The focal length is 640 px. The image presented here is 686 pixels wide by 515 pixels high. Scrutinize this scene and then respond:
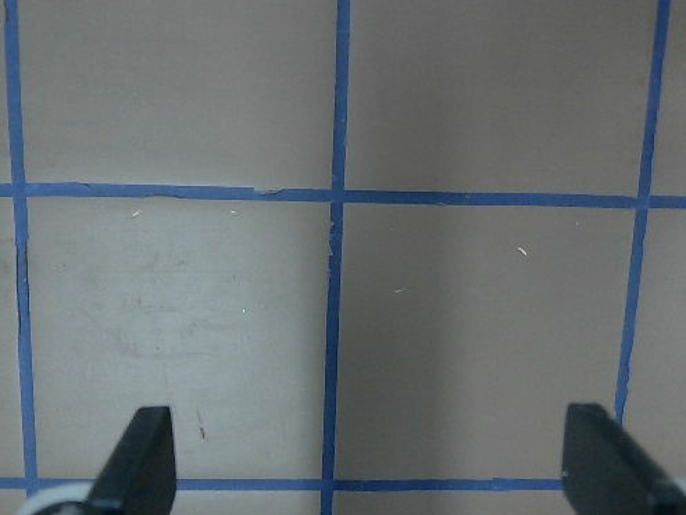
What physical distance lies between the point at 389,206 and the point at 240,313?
14.2 cm

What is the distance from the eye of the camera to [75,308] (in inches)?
19.09

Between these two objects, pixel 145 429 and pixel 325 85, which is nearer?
pixel 145 429

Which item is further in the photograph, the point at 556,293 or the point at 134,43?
the point at 556,293

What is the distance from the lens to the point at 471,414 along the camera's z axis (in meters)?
0.52

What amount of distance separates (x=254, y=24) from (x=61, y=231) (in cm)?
21.3

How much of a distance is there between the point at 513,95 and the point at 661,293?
20.0 centimetres

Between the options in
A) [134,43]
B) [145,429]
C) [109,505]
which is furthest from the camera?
[134,43]

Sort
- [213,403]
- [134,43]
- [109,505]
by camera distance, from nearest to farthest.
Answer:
[109,505] < [134,43] < [213,403]

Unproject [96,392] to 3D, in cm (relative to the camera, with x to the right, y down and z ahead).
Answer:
(-19.2, 10.5, 49.3)

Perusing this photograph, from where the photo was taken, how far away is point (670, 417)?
535mm

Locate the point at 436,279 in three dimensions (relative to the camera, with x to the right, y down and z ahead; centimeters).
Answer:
(7.3, 1.7, 50.8)

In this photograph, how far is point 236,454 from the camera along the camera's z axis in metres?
0.51

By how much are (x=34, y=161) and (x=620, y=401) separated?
1.631 ft

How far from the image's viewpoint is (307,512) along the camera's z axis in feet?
1.69

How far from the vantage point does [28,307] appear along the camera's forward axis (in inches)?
18.96

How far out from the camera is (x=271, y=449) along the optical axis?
50.9 centimetres

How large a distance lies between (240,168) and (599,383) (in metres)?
0.33

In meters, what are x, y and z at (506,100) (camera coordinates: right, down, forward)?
(0.126, -0.121, 0.502)

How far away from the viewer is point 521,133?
0.51m

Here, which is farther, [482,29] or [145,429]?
[482,29]

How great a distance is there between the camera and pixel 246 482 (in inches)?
20.04

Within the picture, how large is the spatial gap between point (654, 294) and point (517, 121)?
179mm
